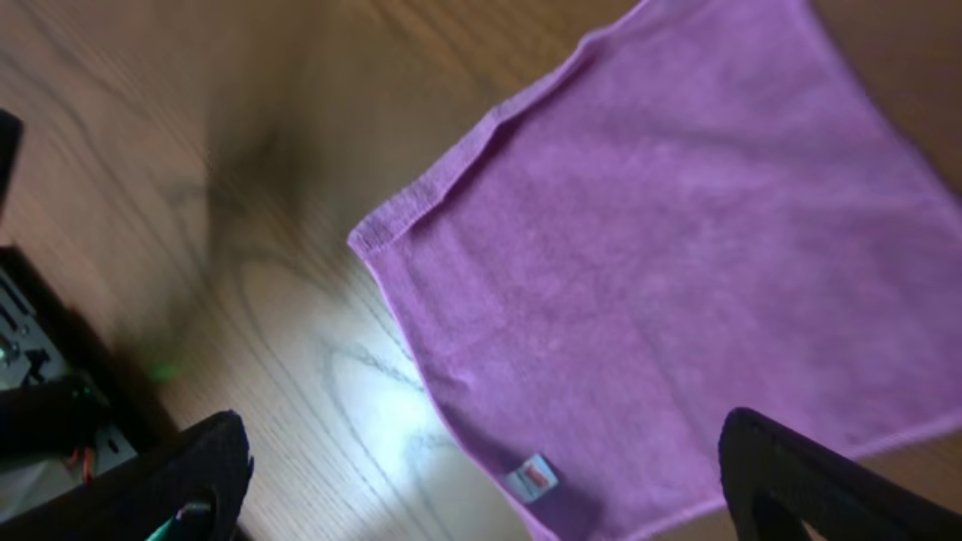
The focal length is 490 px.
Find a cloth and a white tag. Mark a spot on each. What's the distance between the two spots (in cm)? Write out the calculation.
Cloth: at (666, 256), depth ≈ 28.9 cm
White tag: at (529, 481), depth ≈ 30.7 cm
Offset across the image ≈ 16.2 cm
Depth offset = 30.7 - 28.9 = 1.8 cm
Total distance = √(offset across the image² + depth offset²) = √(16.2² + 1.8²) = 16.3 cm
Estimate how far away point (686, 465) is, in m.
0.283
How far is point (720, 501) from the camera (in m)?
0.277
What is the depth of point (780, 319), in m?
0.270
